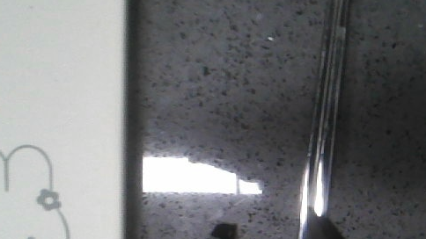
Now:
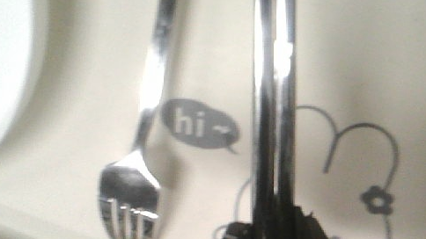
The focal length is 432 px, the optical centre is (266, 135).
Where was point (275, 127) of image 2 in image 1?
out of view
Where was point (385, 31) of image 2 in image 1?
[8, 82]
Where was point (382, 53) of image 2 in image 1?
[12, 96]
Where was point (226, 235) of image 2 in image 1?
on the gripper
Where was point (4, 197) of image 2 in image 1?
out of view
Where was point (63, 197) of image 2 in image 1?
out of view
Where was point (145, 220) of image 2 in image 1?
out of view
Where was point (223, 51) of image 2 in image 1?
out of view
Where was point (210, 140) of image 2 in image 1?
out of view
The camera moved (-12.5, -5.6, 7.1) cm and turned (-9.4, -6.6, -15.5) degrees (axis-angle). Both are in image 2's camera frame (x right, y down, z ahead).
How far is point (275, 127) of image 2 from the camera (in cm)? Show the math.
In image 1: out of view, so can't triangulate
Depth ≈ 11.6 cm
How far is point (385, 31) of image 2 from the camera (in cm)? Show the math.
In image 1: (8, 82)
Lens distortion: small
Corrected for the turn = (8, 82) rotated by (9.4, 6.6, 15.5) degrees = (93, -47)
Disparity in x = 93 − 385 = -292 px
Pixels from centre = 93 − 266 = -173 px
Depth = (focal length × move right − pixels from centre × move ahead) ÷ disparity = (432 × (-12.5) − (-173) × 7.1) ÷ (-292) = (-5400 − (-1228.3)) ÷ (-292) = -4171.7 ÷ (-292) = 14.3 cm
